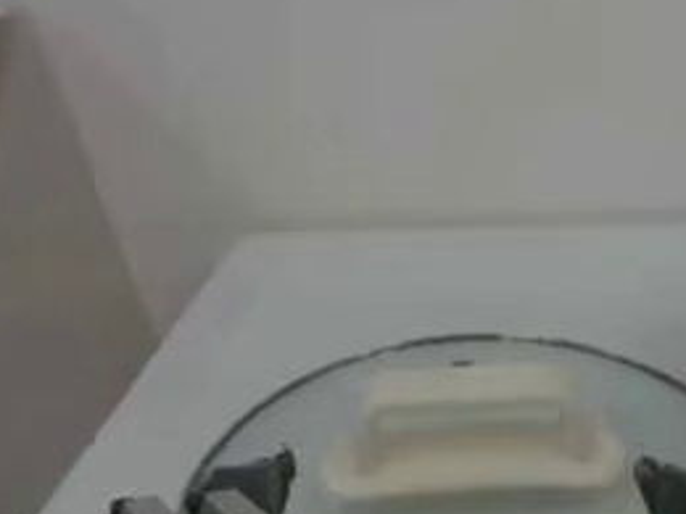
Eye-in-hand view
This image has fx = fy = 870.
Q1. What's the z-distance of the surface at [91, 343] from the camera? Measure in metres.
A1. 0.830 metres

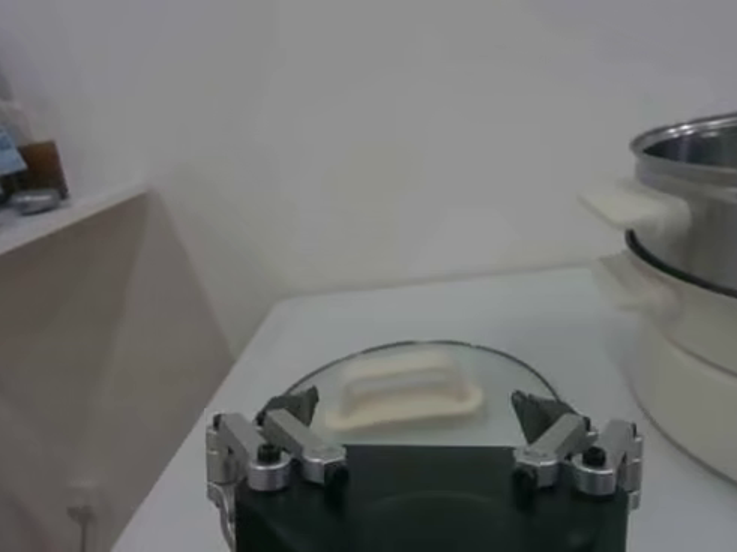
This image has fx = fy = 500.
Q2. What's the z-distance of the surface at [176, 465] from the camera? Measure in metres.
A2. 0.466 metres

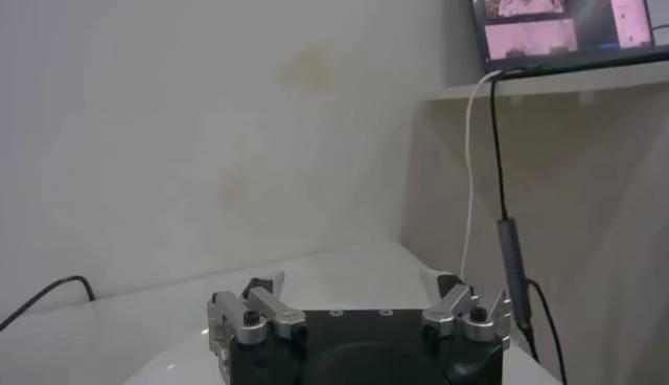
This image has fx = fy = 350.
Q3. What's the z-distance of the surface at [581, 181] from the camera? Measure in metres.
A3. 0.753 metres

